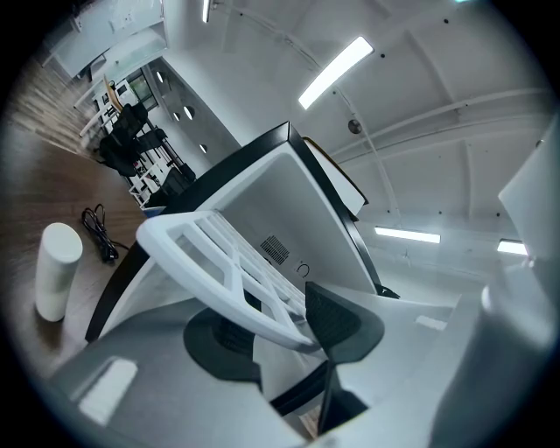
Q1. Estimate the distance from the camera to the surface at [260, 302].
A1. 0.08 meters

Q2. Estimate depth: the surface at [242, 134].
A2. 2.26 meters

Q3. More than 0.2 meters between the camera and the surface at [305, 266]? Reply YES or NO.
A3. YES

